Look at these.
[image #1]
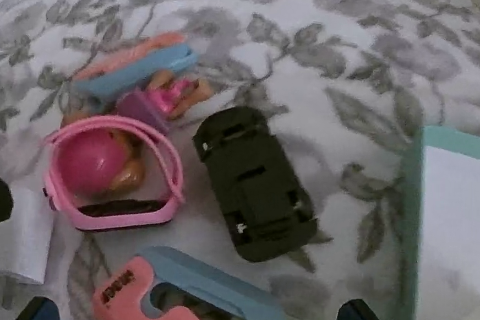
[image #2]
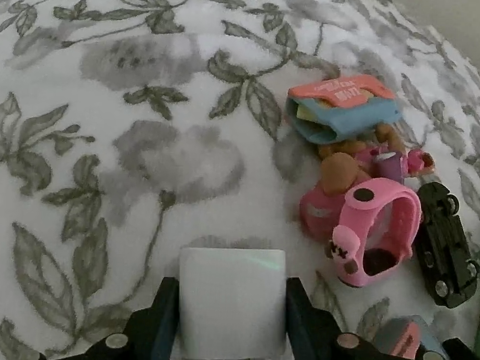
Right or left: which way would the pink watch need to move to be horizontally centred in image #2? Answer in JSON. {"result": "left"}
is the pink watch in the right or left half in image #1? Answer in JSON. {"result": "left"}
